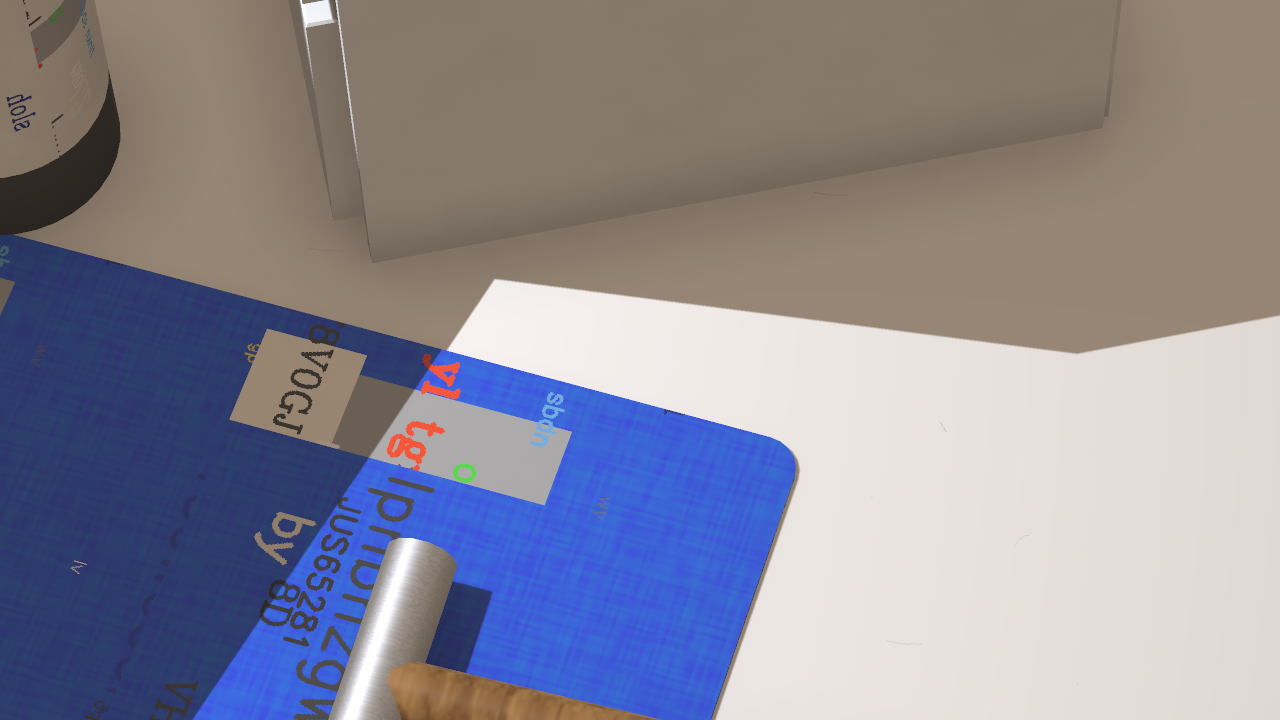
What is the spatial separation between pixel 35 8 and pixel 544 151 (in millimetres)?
198

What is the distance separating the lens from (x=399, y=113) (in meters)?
1.734

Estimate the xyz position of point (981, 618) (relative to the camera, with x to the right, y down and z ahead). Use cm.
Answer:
(12.4, 9.4, 173.4)

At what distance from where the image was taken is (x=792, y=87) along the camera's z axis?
5.814ft

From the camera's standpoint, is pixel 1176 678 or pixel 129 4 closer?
pixel 1176 678

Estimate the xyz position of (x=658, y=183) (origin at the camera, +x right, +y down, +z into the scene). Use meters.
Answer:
(0.007, -0.067, 1.810)

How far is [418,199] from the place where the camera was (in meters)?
1.785

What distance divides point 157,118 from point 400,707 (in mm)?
288

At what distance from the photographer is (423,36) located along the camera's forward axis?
169.5 cm

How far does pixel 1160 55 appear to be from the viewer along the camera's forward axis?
185.8 centimetres

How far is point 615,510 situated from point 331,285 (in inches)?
5.80

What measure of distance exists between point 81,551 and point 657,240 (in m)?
0.251

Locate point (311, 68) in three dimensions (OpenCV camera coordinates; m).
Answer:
(-0.119, -0.106, 1.726)

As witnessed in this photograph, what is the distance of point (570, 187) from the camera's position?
5.904ft

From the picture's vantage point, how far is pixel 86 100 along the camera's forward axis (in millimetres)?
1787

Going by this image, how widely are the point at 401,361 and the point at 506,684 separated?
0.154 meters

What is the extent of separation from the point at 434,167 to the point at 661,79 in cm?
9.2

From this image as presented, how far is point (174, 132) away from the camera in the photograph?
1849 millimetres

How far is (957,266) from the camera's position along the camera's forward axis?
181.1 cm
